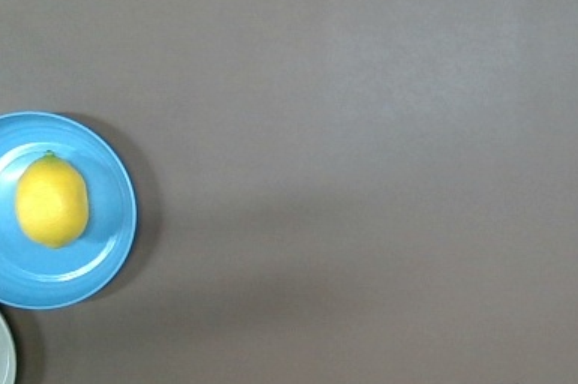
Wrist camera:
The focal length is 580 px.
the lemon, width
7.6cm
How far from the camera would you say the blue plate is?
58.9cm
